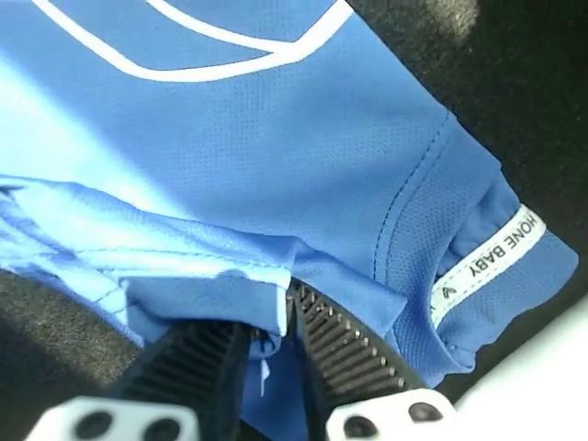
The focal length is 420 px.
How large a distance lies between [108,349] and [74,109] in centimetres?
9.1

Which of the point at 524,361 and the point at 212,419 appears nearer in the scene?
the point at 212,419

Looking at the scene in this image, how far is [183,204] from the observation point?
0.14 m

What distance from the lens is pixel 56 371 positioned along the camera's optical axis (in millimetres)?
162

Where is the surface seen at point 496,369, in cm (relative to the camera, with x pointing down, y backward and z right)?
(6.6, -17.8, 8.8)

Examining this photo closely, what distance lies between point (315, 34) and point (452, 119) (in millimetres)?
55

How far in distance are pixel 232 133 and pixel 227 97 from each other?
1.1 cm

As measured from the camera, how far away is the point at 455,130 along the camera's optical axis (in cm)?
14.2

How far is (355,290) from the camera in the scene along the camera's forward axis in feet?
0.45

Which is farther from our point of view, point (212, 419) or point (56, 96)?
point (56, 96)

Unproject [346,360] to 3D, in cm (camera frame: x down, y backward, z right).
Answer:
(3.2, -9.3, 1.3)

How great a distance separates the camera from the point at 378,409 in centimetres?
7.6

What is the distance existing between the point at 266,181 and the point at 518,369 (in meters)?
0.13

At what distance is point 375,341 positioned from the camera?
9.8cm

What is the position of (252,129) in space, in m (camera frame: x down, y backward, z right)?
(-0.028, -0.135, -0.012)

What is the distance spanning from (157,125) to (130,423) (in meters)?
0.09

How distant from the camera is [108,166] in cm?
13.3

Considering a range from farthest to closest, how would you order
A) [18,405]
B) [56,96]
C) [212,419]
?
1. [18,405]
2. [56,96]
3. [212,419]

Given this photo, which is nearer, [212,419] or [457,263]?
[212,419]

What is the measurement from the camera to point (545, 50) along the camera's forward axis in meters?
0.15

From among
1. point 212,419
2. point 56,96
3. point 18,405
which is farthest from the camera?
point 18,405

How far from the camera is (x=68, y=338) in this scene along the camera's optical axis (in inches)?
6.27

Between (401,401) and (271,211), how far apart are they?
0.244 feet
